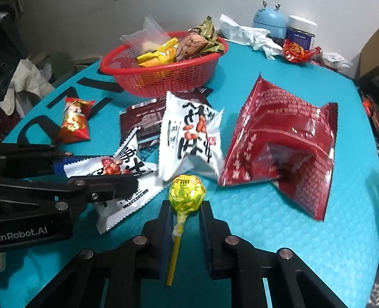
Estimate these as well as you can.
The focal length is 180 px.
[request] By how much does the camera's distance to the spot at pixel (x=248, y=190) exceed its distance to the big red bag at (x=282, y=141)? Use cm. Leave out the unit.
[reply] 3.4
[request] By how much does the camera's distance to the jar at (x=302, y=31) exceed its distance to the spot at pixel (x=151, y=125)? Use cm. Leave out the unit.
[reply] 10.5
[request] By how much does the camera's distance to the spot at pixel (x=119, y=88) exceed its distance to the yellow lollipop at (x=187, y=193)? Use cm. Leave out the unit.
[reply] 14.8
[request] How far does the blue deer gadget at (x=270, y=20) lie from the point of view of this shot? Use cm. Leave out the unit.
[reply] 28.3
